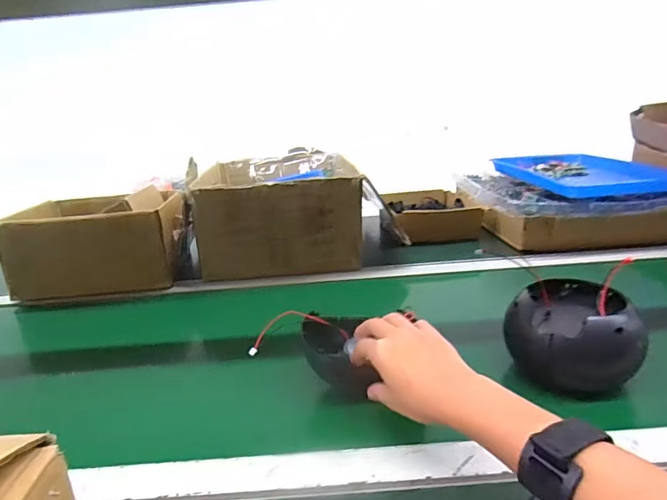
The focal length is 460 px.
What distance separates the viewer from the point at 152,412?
825 mm

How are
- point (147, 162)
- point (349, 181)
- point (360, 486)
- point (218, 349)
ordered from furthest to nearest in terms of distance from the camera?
point (147, 162) → point (218, 349) → point (349, 181) → point (360, 486)

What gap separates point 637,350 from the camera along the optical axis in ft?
1.556

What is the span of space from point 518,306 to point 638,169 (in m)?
0.654

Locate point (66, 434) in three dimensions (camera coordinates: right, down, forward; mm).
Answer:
(-479, 332, 798)

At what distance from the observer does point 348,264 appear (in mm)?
843

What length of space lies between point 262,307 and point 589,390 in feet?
1.880

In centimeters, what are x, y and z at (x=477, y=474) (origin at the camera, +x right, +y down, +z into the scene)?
(11.9, 18.6, 38.9)

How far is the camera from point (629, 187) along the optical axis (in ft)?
3.097

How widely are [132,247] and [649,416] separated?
1141 millimetres

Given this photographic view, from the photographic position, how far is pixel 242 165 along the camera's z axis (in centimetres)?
115.7

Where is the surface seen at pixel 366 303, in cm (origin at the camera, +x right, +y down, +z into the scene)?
(6.4, 10.6, 91.5)

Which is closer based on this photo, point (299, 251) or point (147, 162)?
point (299, 251)

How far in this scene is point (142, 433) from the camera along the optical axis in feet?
2.690

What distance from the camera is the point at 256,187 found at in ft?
2.541

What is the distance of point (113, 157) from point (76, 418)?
1.272 m

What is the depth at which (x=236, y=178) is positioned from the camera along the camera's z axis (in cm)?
115.9

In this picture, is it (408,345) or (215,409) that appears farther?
(215,409)

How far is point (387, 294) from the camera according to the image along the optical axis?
0.909 metres

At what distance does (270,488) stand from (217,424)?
51.4cm

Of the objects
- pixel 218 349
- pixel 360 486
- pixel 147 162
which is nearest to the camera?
pixel 360 486

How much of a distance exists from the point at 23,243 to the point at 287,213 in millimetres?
458

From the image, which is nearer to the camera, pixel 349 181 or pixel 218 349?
pixel 349 181
